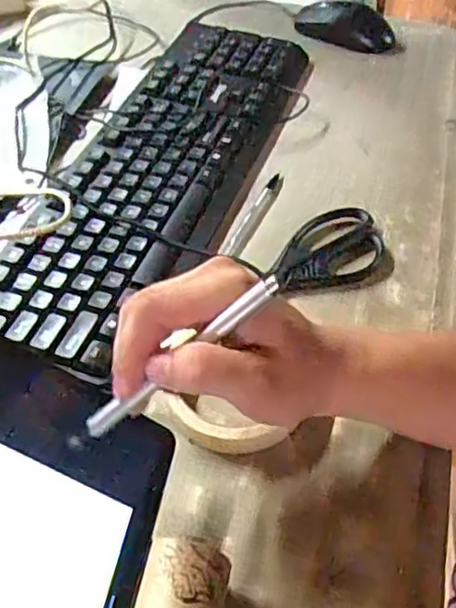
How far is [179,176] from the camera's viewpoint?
496 mm

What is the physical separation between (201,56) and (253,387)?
45.9cm

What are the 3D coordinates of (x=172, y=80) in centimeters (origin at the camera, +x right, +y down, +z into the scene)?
(-5.4, -21.8, 58.1)

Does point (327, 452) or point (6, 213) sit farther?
point (6, 213)

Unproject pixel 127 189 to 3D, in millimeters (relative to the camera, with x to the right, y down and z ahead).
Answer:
(-81, -93, 484)

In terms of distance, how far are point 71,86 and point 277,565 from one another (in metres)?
0.505

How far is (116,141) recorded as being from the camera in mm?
526

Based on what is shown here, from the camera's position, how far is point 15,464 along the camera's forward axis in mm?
272

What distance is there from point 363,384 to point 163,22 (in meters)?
0.557

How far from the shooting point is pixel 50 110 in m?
0.578

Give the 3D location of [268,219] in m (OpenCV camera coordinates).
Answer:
(0.034, -0.070, 0.498)

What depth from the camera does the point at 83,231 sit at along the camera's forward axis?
0.456 metres

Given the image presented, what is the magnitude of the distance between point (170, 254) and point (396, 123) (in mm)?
290

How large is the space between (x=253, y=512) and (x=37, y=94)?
0.461 metres

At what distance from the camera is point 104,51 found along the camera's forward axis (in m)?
0.684

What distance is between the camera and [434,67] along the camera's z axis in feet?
2.035

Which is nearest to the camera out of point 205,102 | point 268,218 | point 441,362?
point 441,362

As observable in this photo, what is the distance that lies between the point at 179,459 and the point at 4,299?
0.167 m

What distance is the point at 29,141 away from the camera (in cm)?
53.7

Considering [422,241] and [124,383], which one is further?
[422,241]

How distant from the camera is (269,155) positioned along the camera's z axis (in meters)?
0.540

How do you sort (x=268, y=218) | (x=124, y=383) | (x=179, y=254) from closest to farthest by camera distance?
(x=124, y=383) → (x=179, y=254) → (x=268, y=218)

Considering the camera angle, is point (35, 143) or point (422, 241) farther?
point (35, 143)
